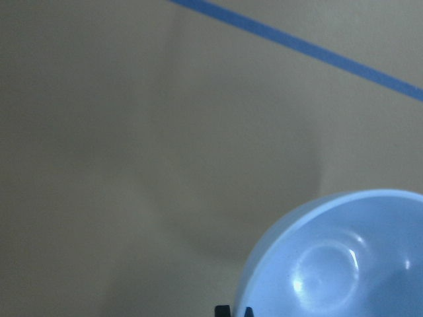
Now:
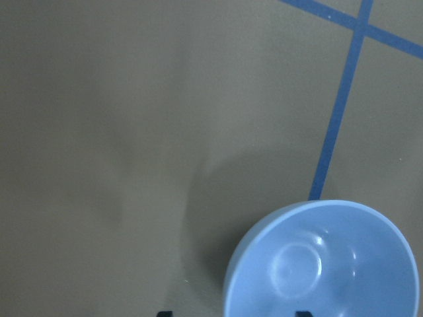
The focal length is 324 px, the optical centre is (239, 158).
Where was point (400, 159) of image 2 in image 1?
out of view
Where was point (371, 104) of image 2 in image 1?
out of view
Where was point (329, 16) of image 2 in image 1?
out of view
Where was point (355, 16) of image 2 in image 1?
out of view
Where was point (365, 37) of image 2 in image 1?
out of view
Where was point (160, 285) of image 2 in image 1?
out of view
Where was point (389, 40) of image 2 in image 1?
out of view
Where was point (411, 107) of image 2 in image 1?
out of view
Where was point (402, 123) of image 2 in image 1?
out of view
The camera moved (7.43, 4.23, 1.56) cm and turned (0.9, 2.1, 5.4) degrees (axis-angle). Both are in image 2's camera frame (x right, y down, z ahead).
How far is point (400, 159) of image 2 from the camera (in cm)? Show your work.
Match in image 1: out of view, so can't triangulate
Depth ≈ 29.4 cm
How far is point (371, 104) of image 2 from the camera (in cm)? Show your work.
Match in image 1: out of view, so can't triangulate
Depth ≈ 28.2 cm
